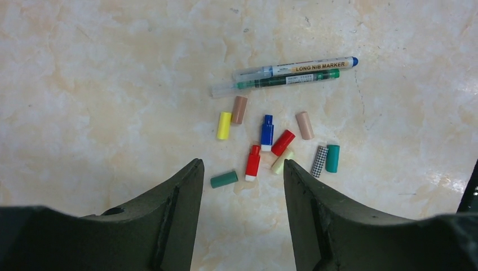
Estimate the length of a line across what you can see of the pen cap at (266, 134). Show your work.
Actual size ≈ 4.0 cm
Edge pixels: (266, 151), (268, 114)
Size in pixels = √((268 - 266)² + (151 - 114)²) = 37 px
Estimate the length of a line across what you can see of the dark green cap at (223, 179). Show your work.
Actual size ≈ 3.1 cm
Edge pixels: (211, 183), (236, 175)
Size in pixels = √((236 - 211)² + (183 - 175)²) = 26 px
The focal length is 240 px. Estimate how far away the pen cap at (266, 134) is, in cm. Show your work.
Depth = focal length × actual size / size in pixels = 240 × 4.0 / 37 = 25.9 cm
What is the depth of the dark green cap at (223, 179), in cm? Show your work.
Depth = focal length × actual size / size in pixels = 240 × 3.1 / 26 = 28.6 cm
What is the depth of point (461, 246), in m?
0.03
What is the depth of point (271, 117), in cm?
26.9
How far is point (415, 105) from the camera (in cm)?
26.9
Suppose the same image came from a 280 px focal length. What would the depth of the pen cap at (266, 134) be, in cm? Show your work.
Depth = focal length × actual size / size in pixels = 280 × 4.0 / 37 = 30.3 cm
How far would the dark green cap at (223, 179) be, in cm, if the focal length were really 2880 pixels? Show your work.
Depth = focal length × actual size / size in pixels = 2880 × 3.1 / 26 = 343.4 cm
